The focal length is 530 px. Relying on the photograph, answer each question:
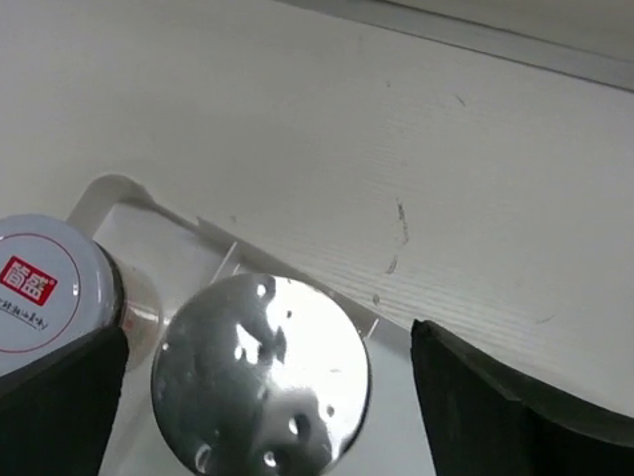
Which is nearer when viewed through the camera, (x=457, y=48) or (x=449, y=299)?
(x=449, y=299)

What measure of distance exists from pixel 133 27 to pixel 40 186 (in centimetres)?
11.6

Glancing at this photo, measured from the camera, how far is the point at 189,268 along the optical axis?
28.7 cm

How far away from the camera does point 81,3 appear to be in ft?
1.085

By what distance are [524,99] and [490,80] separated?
0.023 meters

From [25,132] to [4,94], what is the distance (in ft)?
0.097

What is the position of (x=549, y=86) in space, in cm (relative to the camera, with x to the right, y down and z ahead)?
(14.5, -9.4, 34.1)

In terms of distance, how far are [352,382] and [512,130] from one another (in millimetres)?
248

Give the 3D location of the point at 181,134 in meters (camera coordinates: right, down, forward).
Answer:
(-0.081, -0.062, 0.313)

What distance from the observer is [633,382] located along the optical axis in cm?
29.4

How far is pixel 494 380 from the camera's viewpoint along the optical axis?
98 millimetres

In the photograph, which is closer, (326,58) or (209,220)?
(209,220)

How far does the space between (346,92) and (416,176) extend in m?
0.067

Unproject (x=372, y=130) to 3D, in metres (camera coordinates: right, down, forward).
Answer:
(0.033, -0.064, 0.323)

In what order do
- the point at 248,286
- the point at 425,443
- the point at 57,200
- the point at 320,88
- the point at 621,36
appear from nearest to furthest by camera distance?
the point at 248,286, the point at 425,443, the point at 57,200, the point at 320,88, the point at 621,36

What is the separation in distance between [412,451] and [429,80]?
219mm

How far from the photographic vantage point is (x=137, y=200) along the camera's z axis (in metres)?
0.294

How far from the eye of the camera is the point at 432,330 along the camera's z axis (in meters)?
0.135

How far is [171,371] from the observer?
130mm

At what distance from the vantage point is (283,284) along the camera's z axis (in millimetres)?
139

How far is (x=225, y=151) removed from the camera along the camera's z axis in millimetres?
312

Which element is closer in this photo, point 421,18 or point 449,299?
point 449,299

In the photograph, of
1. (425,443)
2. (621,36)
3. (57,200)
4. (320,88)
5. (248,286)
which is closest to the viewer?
(248,286)
